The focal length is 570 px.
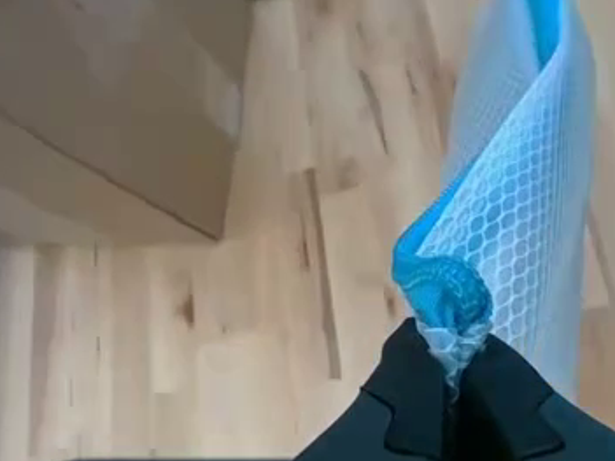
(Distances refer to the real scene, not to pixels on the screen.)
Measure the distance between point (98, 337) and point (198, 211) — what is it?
164 millimetres

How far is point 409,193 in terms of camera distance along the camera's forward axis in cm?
49.9

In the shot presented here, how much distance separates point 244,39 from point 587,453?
600 millimetres

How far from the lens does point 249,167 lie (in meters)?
0.566

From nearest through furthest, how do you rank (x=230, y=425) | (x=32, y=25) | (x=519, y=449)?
(x=519, y=449), (x=32, y=25), (x=230, y=425)

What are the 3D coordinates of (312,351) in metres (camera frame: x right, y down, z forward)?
(0.006, 0.103, 0.485)

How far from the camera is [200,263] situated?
0.551 m

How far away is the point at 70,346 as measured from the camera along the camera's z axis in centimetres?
57.2

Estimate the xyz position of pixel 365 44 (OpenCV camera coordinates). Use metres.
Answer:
(0.059, -0.184, 0.566)

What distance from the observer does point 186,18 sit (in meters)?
0.500

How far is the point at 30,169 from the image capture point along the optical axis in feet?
1.323

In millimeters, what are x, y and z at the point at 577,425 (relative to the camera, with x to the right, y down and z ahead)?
(31, 22, 61)

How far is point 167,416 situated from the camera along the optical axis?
0.513 m

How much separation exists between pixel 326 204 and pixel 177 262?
0.154 meters

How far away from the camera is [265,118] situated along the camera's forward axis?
579 millimetres

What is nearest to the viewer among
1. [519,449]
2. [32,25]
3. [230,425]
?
[519,449]

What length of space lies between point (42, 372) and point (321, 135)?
34.8cm

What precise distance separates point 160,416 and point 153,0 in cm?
34.3

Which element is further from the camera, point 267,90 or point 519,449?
point 267,90

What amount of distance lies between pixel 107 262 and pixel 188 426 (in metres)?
0.187

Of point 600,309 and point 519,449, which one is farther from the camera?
point 600,309

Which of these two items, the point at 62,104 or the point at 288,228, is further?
the point at 288,228

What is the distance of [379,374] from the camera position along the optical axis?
0.079 meters
